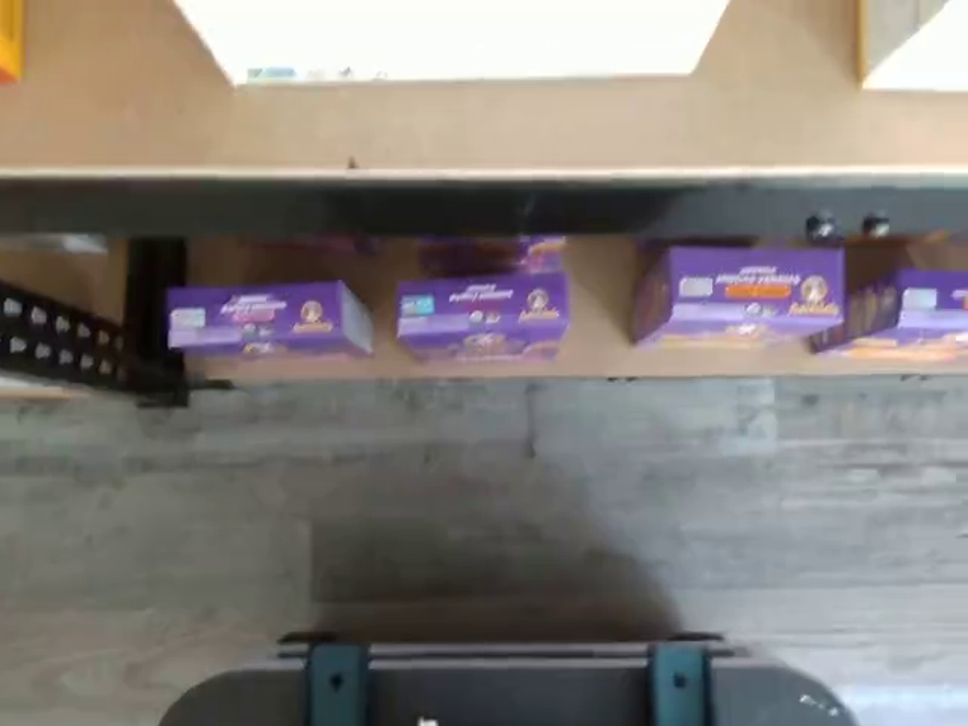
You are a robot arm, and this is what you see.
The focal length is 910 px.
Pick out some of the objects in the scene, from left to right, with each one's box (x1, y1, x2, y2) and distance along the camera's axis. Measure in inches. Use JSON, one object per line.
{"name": "purple box", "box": [168, 281, 372, 357], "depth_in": 28.8}
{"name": "white box", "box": [175, 0, 729, 85], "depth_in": 10.0}
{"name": "purple box", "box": [398, 272, 569, 360], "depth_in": 28.8}
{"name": "purple box", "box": [419, 236, 566, 277], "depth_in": 33.8}
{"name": "purple box", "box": [634, 247, 844, 348], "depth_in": 28.8}
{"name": "purple box", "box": [811, 269, 968, 361], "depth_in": 28.9}
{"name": "white box", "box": [858, 0, 968, 91], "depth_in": 10.0}

